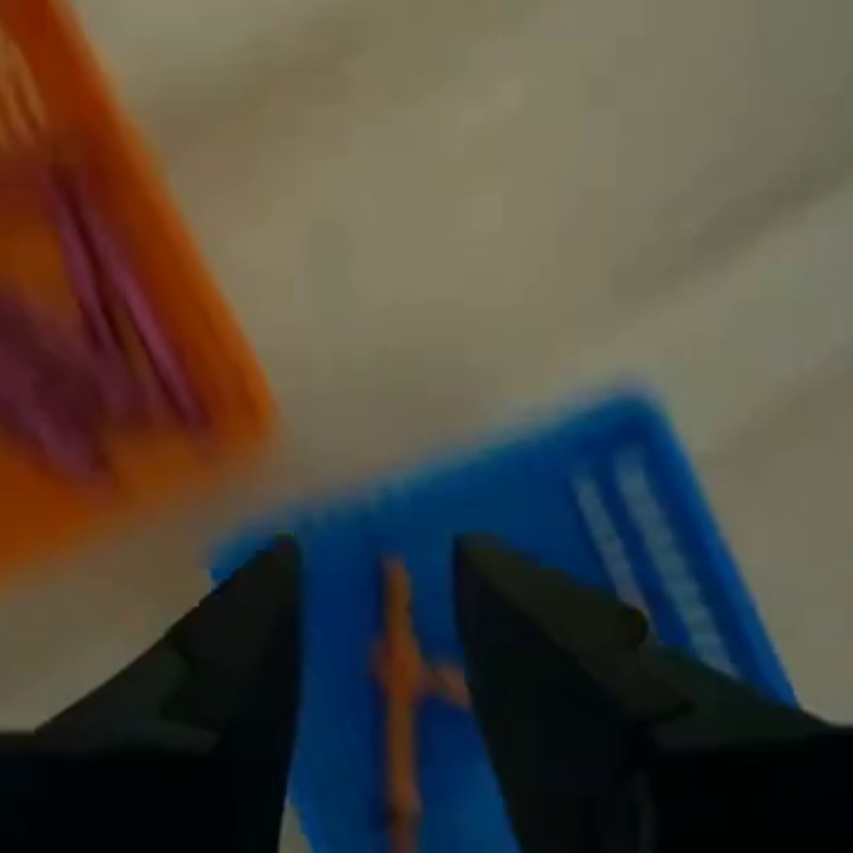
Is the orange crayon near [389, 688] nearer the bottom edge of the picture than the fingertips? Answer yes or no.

yes

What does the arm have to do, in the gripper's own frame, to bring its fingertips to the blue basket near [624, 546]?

right by 7.0 cm, down by 4.1 cm and forward by 8.3 cm

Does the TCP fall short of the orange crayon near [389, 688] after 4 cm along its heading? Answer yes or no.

yes

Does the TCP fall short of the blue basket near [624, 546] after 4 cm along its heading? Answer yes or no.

yes

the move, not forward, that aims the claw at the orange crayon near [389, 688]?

right by 1.0 cm and down by 8.7 cm

